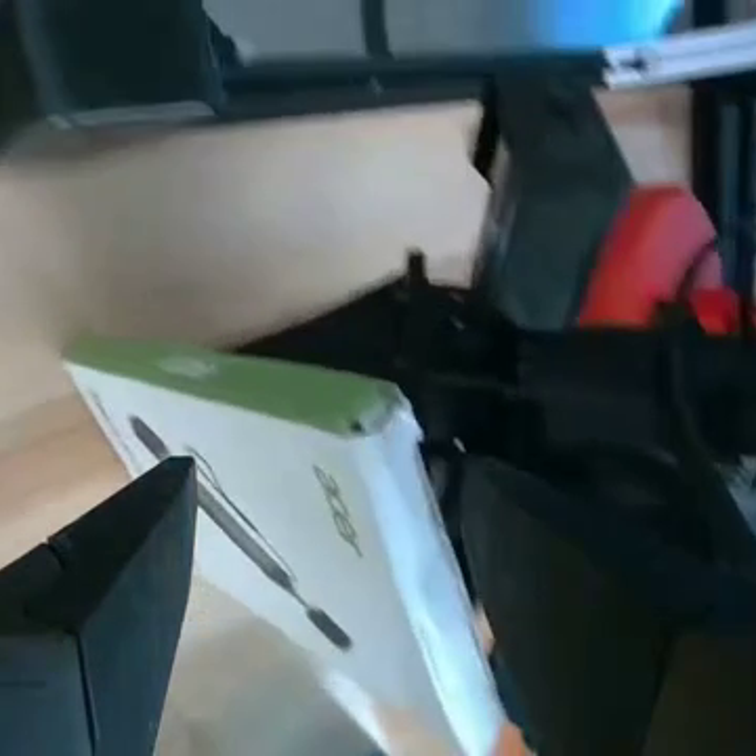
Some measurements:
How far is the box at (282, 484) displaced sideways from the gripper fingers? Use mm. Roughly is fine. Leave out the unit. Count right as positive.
-10
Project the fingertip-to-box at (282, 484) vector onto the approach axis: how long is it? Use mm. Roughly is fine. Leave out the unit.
22
